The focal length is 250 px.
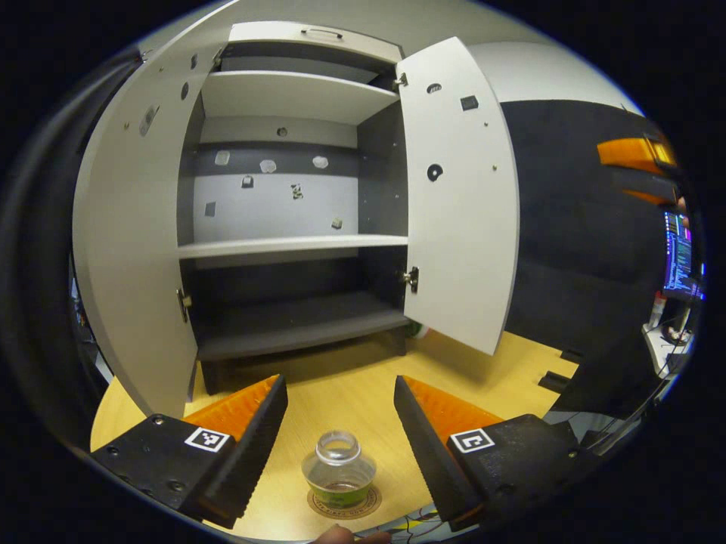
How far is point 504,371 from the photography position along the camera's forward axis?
48.6 centimetres

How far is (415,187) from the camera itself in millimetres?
478

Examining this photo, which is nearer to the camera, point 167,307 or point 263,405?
point 263,405

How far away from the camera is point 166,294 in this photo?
8.88 inches

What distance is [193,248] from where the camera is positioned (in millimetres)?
307

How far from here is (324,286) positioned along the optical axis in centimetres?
71.1

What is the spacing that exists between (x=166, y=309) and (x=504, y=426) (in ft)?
1.094

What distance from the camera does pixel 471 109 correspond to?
0.996ft

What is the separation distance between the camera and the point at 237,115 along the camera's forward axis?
1.601ft

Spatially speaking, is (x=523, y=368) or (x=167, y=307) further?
(x=523, y=368)

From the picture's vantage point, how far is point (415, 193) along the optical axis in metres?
0.482

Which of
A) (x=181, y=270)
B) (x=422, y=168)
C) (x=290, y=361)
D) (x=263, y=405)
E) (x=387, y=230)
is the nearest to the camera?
(x=263, y=405)

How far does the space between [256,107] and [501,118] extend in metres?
0.604

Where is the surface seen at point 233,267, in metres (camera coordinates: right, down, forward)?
(-0.336, -0.016, 0.565)

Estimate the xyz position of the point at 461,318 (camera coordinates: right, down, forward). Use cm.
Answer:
(18.1, 9.5, 40.9)

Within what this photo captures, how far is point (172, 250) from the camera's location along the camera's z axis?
0.862 ft

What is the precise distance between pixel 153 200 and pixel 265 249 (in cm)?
20.6

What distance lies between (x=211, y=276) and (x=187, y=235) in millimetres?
174

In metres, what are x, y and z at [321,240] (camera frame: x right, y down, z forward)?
(-0.072, -0.063, 0.419)

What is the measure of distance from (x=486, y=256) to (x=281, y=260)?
502 mm

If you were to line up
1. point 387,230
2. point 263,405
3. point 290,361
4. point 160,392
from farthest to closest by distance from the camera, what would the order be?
point 387,230, point 290,361, point 160,392, point 263,405

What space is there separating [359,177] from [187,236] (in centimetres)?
52.7

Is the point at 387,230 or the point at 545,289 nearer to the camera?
the point at 387,230
